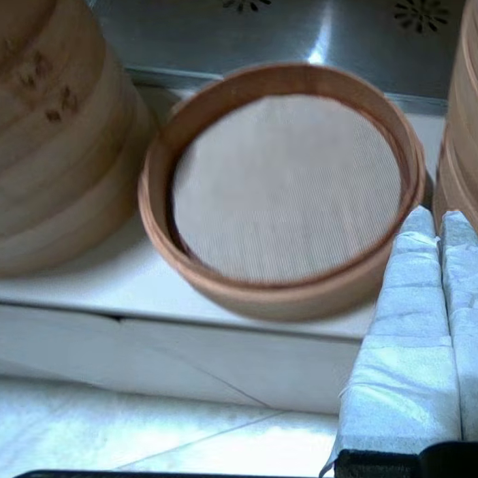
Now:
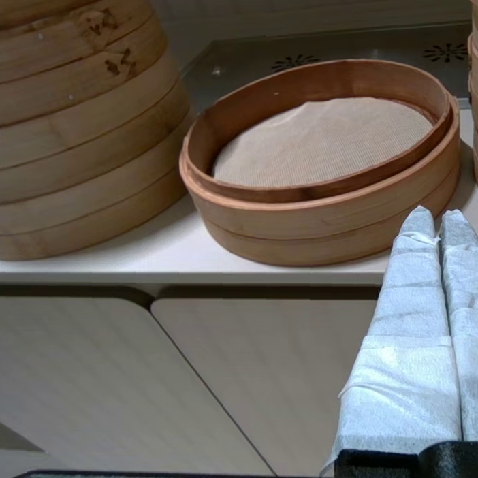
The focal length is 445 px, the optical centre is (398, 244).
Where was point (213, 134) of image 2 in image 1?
[168, 150]
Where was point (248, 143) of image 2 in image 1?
[207, 155]
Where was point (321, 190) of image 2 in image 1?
[295, 281]
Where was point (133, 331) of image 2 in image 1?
[102, 328]
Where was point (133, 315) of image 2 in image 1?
[103, 323]
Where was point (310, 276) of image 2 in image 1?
[280, 326]
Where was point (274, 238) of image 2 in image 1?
[248, 305]
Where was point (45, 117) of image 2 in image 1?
out of view
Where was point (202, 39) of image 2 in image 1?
out of view
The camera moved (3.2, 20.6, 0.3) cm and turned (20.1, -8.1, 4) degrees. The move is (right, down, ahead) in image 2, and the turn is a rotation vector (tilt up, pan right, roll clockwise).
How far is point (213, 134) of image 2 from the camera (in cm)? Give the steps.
Match in image 1: (168, 150)
Lens distortion: small
Corrected for the turn = (168, 150) rotated by (-20.1, 8.1, -4) degrees = (244, 322)
Disparity in y = 322 - 134 = 188 px
Pixels from centre = 322 - 244 = 78 px
Depth = (focal length * move down - pixels from centre * move ahead) / disparity = (445 * 20.6 - 78 * 0.3) / 188 = (9167 - 23.4) / 188 = 9143.6 / 188 = 48.6 cm
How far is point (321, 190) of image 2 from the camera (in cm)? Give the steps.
Match in image 1: (295, 281)
Lens distortion: small
Corrected for the turn = (295, 281) rotated by (-20.1, 8.1, -4) degrees = (362, 453)
Disparity in y = 453 - 190 = 263 px
Pixels from centre = 453 - 244 = 209 px
Depth = (focal length * move down - pixels from centre * move ahead) / disparity = (445 * 20.6 - 209 * 0.3) / 263 = (9167 - 62.7) / 263 = 9104.3 / 263 = 34.6 cm
